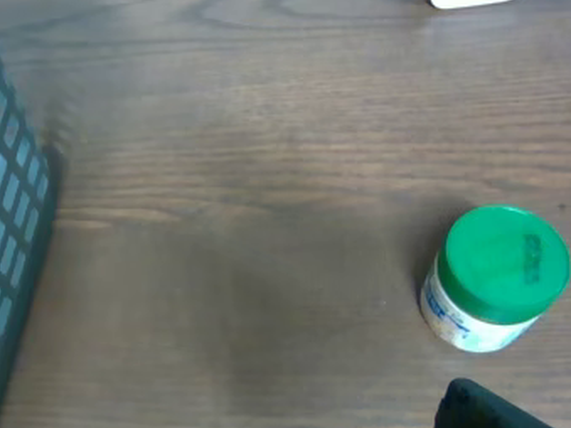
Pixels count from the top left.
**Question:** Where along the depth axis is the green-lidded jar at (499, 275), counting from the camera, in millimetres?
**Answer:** ~320 millimeters.

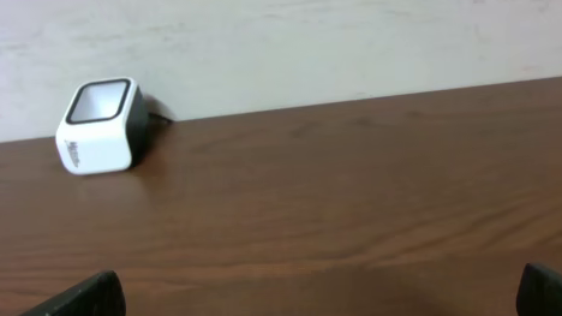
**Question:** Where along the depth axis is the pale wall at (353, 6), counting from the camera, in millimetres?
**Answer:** ~528 millimeters.

